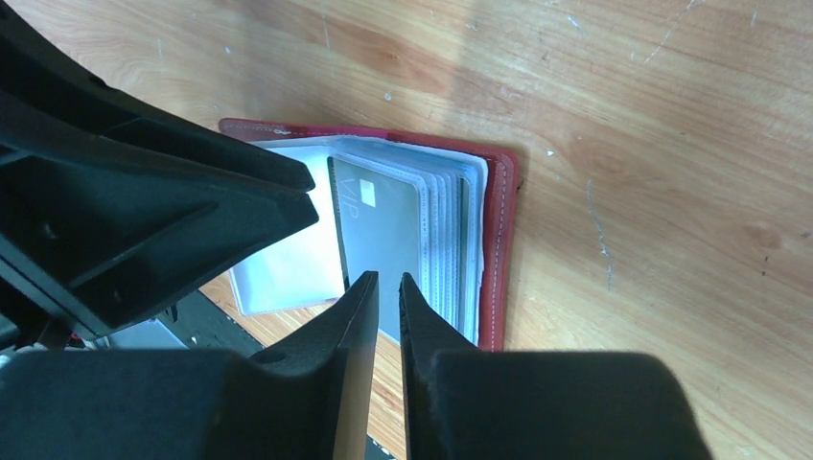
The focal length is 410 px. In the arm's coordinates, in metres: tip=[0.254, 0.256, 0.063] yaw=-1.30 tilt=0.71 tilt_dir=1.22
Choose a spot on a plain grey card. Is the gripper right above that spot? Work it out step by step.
Plain grey card: at (377, 200)
Going straight down, the gripper lands at: (417, 257)
Error right in the picture ≈ -0.022 m
Error up in the picture ≈ 0.019 m
Picture right, in the arm's axes = (cos(yaw), sin(yaw)) = (cos(-1.30), sin(-1.30)) = (0.267, -0.964)
Picture up, in the arm's axes = (-sin(yaw), cos(yaw)) = (0.964, 0.267)
Move = error right * picture right + error up * picture up = -0.022 * (0.267, -0.964) + 0.019 * (0.964, 0.267) = (0.012, 0.026) m
Target = tip + move = (0.254, 0.256) + (0.012, 0.026) = (0.266, 0.282) m
Distance to move = sqrt(0.012^2 + 0.026^2) = 0.029 m
Lined up (within 0.02 m)? 0.029 >= 0.02, so no
